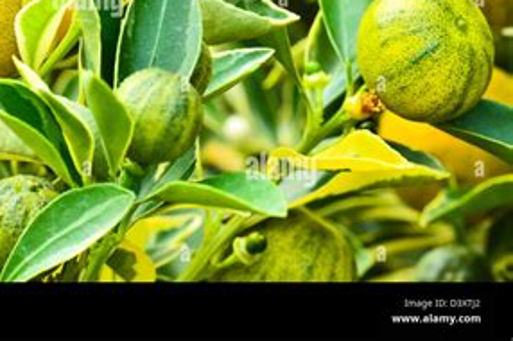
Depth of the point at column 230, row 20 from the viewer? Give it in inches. 21.2 in
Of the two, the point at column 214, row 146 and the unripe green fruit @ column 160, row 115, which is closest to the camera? the unripe green fruit @ column 160, row 115
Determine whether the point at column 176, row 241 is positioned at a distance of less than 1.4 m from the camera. yes
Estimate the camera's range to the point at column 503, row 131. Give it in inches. 21.9 in
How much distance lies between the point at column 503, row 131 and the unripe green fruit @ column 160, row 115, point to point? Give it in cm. 9.9 cm
